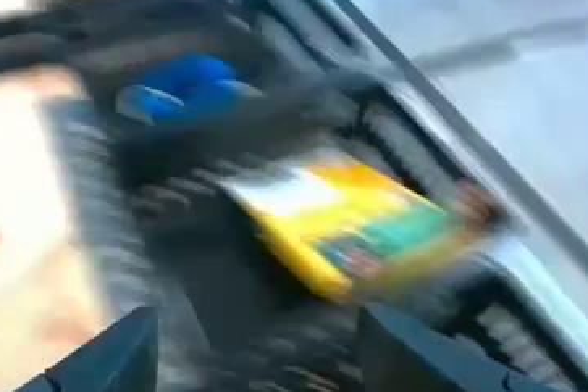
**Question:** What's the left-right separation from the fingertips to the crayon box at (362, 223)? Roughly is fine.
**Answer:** That's 5cm right.

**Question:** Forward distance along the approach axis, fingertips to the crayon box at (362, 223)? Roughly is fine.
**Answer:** 12cm from the fingertips.

